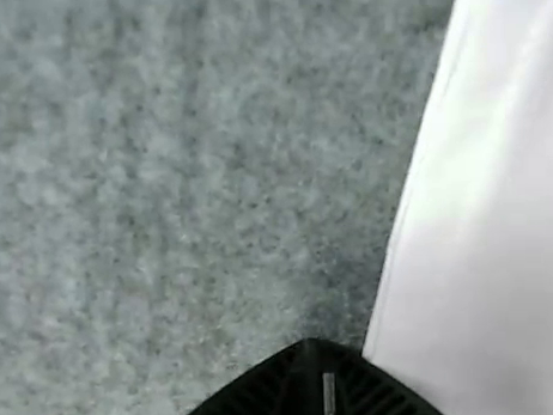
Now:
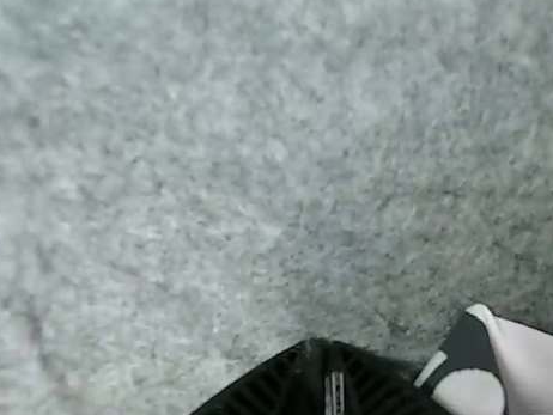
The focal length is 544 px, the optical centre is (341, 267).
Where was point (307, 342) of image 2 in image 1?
moved
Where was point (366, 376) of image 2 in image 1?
on the gripper
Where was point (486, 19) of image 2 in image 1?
out of view
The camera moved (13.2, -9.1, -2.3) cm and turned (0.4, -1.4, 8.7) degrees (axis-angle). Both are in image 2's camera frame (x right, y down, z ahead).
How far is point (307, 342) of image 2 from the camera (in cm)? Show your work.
Same point in image 1: it moved, so can't triangulate
Estimated depth ≈ 11.4 cm
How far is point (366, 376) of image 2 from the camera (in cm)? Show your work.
Same point in image 1: it moves with the camera, so can't triangulate
Estimated depth ≈ 10.8 cm
